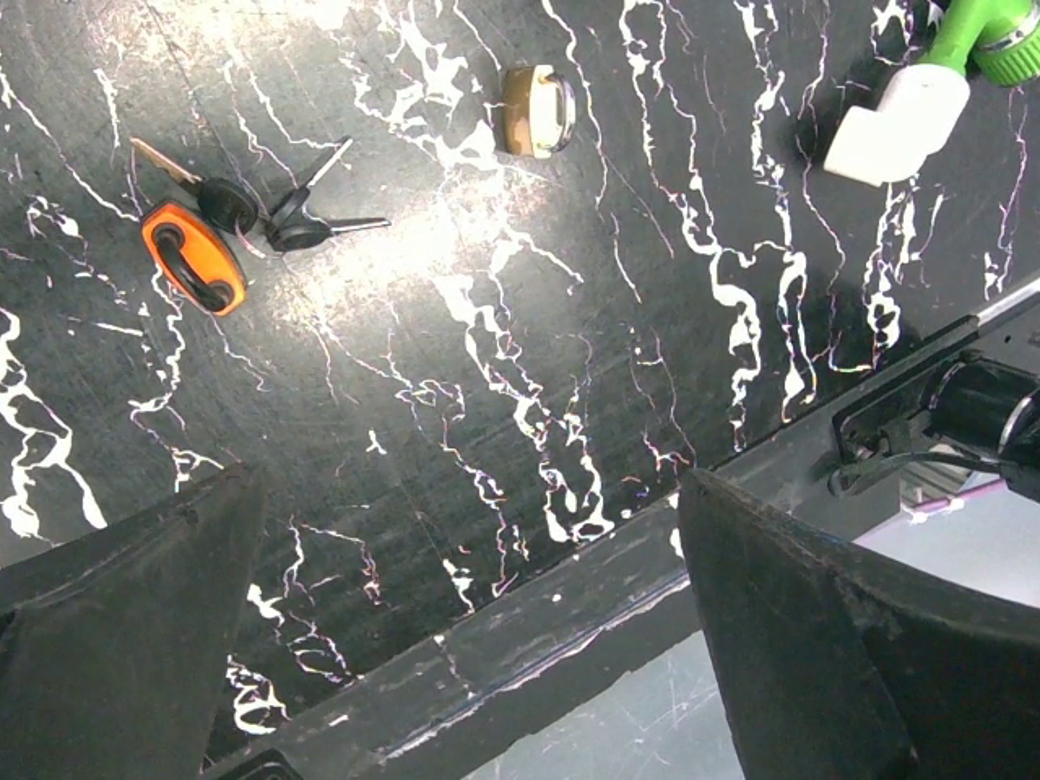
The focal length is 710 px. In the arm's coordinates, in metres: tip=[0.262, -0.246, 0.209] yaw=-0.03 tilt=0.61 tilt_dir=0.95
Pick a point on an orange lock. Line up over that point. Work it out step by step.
Orange lock: pixel (194, 259)
Going straight down, the gripper lands at: (317, 284)
Error right in the picture ~ -0.050 m
Error up in the picture ~ 0.023 m
Picture right, in the arm's axes = (cos(yaw), sin(yaw)) = (cos(-0.03), sin(-0.03)) = (1.000, -0.030)
Picture up, in the arm's axes = (-sin(yaw), cos(yaw)) = (0.030, 1.000)
Move = error right * picture right + error up * picture up = -0.050 * (1.000, -0.030) + 0.023 * (0.030, 1.000) = (-0.049, 0.025) m
Target = tip + move = (0.262, -0.246) + (-0.049, 0.025) = (0.213, -0.221) m
Length of the move = sqrt((-0.049)**2 + 0.025**2) = 0.055 m
Lined up to begin with (within 0.02 m)? 0.055 >= 0.02, so no
